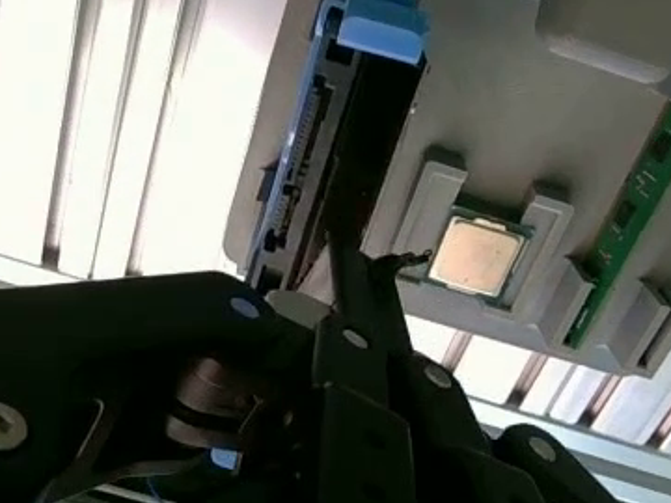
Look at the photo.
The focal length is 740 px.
I want to know how far the processor chip is from the camera. Roughly is fine. Tell me briefly.
=> Maybe 12 in.
The processor chip less wide than 0.72 in? Write 1 for yes and 0 for no.
=> 0
